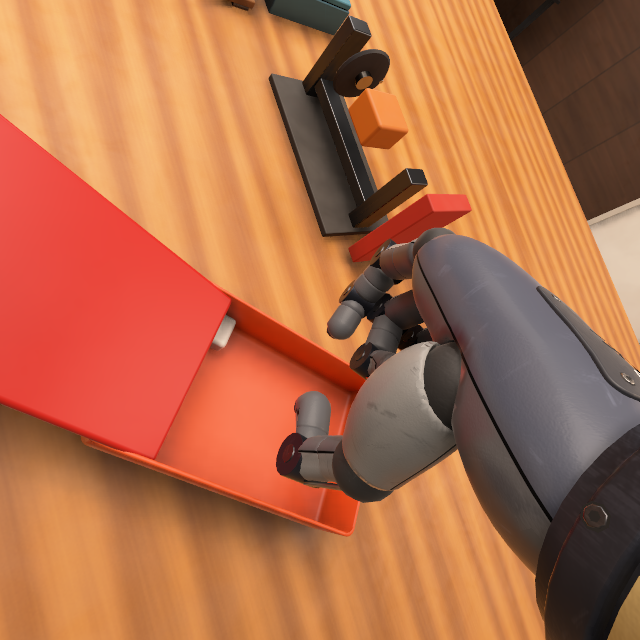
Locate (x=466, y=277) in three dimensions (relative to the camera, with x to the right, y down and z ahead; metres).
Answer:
(0.040, -0.012, 0.107)

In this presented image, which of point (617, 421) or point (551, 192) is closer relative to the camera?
point (617, 421)

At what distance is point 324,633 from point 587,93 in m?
2.97

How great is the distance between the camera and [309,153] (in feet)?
1.60

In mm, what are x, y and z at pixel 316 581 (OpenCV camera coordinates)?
(-3, 235, 353)

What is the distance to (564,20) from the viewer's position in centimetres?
231.7

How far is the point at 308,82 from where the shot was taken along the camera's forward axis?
508mm

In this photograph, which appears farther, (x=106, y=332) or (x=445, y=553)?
(x=445, y=553)

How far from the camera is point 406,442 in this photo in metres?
0.10

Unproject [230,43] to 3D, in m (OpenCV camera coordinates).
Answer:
(-0.109, -0.338, 0.480)

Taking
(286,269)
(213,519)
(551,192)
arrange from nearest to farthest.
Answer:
(213,519) → (286,269) → (551,192)

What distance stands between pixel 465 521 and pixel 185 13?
0.68m

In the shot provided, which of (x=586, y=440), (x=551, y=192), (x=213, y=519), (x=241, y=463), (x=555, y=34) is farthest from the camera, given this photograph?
(x=555, y=34)

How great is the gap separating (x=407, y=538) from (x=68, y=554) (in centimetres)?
31.6

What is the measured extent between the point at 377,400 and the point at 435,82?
83.8cm

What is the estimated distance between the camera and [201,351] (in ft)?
0.98

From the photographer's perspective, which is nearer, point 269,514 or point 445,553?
point 269,514

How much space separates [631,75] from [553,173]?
1864 mm

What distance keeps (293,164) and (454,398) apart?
448 millimetres

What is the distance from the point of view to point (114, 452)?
0.849ft

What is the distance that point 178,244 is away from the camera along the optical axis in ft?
1.21

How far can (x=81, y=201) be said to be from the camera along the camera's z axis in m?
0.25

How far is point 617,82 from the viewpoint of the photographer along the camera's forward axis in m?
2.18
